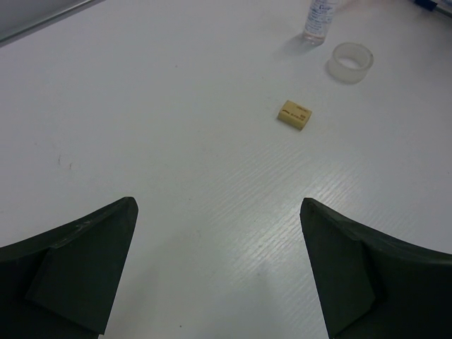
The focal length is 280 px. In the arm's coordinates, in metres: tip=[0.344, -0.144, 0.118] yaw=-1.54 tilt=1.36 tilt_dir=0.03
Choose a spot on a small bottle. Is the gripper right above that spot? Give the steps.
Small bottle: at (322, 10)
Where the gripper would land: (224, 250)
Error right in the picture ~ 0.119 m
Error up in the picture ~ 0.270 m
Picture right, in the arm's axes = (cos(yaw), sin(yaw)) = (cos(-1.54), sin(-1.54)) = (0.031, -1.000)
Picture up, in the arm's axes = (-sin(yaw), cos(yaw)) = (1.000, 0.031)
Move = error right * picture right + error up * picture up = 0.119 * (0.031, -1.000) + 0.270 * (1.000, 0.031) = (0.274, -0.111) m
Goal = tip + move = (0.344, -0.144) + (0.274, -0.111) = (0.618, -0.255) m
Length of the move = sqrt(0.274**2 + (-0.111)**2) = 0.296 m
Lined up (within 0.02 m)? 0.296 >= 0.02, so no
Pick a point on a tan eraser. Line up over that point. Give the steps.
Tan eraser: at (294, 114)
Where the gripper would land: (224, 250)
Error right in the picture ~ 0.078 m
Error up in the picture ~ 0.145 m
Picture right, in the arm's axes = (cos(yaw), sin(yaw)) = (cos(-1.54), sin(-1.54)) = (0.031, -1.000)
Picture up, in the arm's axes = (-sin(yaw), cos(yaw)) = (1.000, 0.031)
Move = error right * picture right + error up * picture up = 0.078 * (0.031, -1.000) + 0.145 * (1.000, 0.031) = (0.147, -0.074) m
Goal = tip + move = (0.344, -0.144) + (0.147, -0.074) = (0.491, -0.218) m
Length of the move = sqrt(0.147**2 + (-0.074)**2) = 0.165 m
Already lined up (within 0.02 m)? 0.165 >= 0.02, so no
